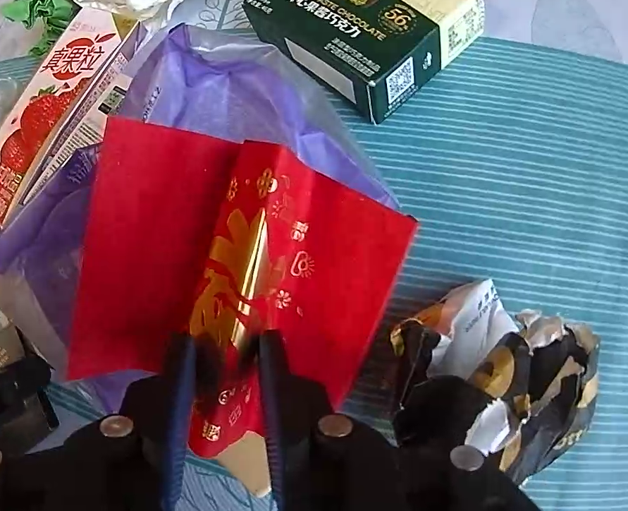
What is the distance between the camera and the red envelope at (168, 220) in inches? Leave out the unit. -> 4.6
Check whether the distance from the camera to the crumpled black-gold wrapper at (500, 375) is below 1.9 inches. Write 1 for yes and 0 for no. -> 0
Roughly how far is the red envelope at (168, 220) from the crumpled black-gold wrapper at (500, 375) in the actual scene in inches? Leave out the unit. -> 4.1
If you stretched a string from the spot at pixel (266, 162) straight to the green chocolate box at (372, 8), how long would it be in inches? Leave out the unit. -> 4.9
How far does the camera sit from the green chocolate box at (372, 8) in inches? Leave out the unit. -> 7.0
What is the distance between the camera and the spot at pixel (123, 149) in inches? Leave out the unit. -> 4.2
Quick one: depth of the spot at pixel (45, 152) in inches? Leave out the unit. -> 7.3
